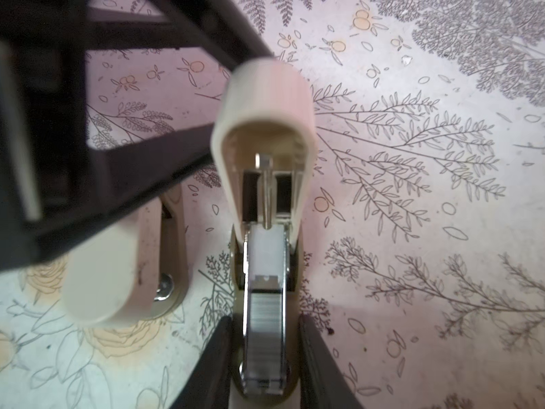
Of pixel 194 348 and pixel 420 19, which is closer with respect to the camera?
pixel 194 348

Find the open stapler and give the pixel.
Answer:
[263,106]

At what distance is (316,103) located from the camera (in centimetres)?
13.1

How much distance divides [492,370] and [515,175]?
88 mm

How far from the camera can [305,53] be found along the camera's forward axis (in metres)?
0.140

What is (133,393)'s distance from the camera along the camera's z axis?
3.68 inches

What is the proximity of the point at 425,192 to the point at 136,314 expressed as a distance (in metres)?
0.134

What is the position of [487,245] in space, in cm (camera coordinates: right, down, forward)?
(10.1, 1.8, 11.1)

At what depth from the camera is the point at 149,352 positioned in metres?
0.097

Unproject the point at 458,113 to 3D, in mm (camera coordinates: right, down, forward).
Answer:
(104, -48, 130)

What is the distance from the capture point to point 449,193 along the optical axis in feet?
0.386

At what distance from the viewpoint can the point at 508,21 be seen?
148 millimetres

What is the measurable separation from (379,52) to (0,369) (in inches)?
9.48

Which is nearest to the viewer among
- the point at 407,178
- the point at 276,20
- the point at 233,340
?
the point at 233,340

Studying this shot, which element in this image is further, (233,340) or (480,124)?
(480,124)

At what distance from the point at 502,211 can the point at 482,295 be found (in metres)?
0.041

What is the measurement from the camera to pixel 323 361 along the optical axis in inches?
2.75

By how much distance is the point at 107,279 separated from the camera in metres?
0.067
